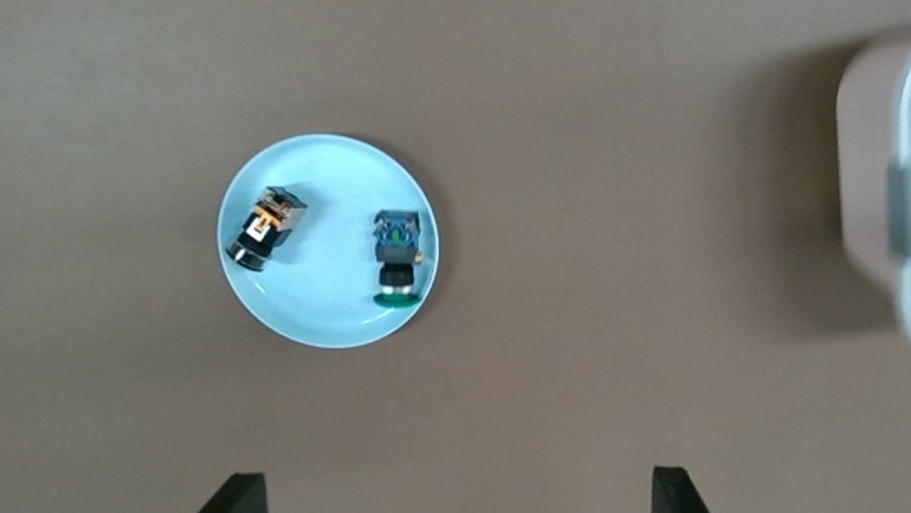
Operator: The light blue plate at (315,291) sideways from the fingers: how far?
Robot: left by 15.6 centimetres
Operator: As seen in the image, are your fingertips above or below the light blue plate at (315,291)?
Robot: below
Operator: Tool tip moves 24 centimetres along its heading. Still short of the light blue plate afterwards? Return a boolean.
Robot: true
